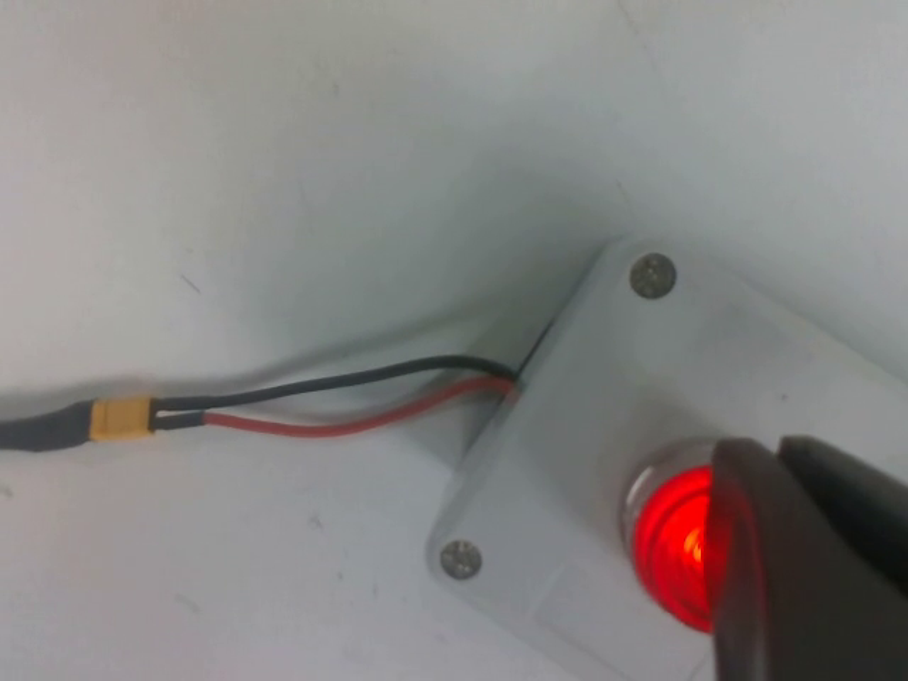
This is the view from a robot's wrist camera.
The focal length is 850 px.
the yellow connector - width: 1.0 centimeters
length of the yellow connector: 1.5 centimeters
